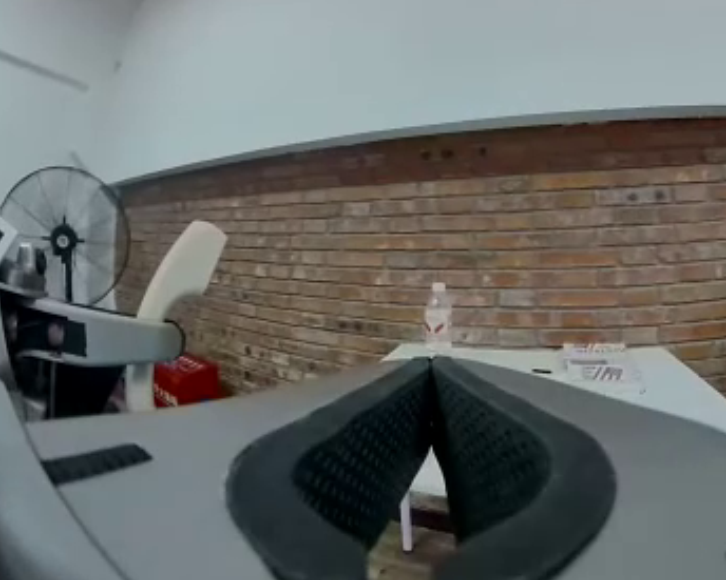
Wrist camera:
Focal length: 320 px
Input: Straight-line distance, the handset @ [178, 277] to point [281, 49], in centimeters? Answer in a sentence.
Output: The direct distance between the handset @ [178, 277] and point [281, 49] works out to 126.3 cm.
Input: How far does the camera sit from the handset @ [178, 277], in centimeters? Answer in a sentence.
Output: The handset @ [178, 277] has a depth from the camera of 22.8 cm.
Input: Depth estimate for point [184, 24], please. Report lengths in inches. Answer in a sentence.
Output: From where the picture was taken, point [184, 24] is about 56.2 in away.
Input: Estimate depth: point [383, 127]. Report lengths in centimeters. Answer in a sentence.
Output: Measured from the camera, point [383, 127] is 88.4 cm away.
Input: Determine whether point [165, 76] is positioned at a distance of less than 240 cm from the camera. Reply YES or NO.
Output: YES
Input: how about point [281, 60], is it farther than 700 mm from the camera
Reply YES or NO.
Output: YES
